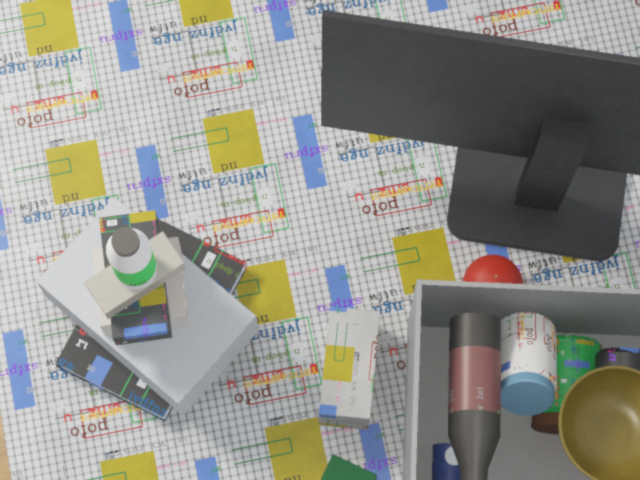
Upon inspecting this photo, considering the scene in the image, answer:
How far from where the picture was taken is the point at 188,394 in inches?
83.23

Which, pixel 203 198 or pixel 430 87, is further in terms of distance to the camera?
pixel 203 198

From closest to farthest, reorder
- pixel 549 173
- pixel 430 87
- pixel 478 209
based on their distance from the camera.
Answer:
pixel 430 87 < pixel 549 173 < pixel 478 209

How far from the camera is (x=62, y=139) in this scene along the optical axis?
230.9 cm

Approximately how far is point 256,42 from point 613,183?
0.50m

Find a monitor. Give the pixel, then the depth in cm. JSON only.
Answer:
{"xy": [499, 115], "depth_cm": 204.5}

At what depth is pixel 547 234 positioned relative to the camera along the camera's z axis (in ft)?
7.43

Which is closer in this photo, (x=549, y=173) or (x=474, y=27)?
(x=549, y=173)

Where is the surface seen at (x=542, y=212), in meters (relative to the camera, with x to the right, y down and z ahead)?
(0.283, -0.035, 2.274)

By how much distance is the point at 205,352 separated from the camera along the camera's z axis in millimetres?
2116

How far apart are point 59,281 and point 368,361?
383mm

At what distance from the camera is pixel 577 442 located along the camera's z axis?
81.14 inches

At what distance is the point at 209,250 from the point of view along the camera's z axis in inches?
88.11

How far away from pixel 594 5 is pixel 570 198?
0.895ft

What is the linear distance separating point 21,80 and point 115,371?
41.7 centimetres

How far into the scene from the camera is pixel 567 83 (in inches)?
75.43

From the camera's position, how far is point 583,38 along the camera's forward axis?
2347 mm

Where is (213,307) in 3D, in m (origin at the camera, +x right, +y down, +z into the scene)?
(-0.127, 0.081, 2.130)
